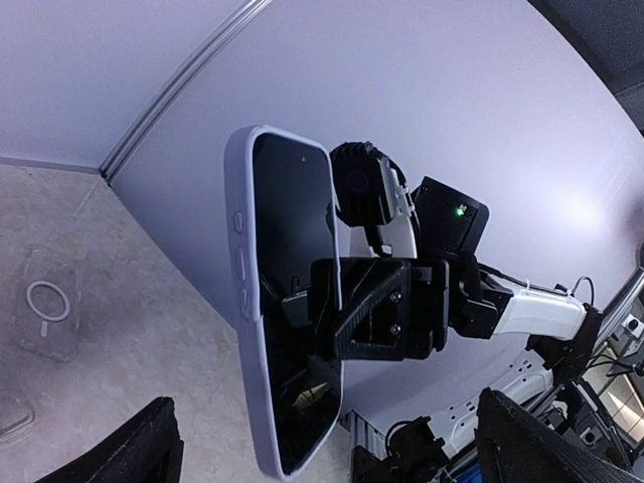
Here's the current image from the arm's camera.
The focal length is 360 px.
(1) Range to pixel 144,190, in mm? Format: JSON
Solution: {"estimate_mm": 690}
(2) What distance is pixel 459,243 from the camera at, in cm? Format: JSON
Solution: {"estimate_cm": 30.0}
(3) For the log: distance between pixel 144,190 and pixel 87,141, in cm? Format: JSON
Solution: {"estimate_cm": 17.1}
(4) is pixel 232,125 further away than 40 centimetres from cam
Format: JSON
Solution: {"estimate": true}
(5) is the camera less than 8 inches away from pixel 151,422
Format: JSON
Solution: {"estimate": true}
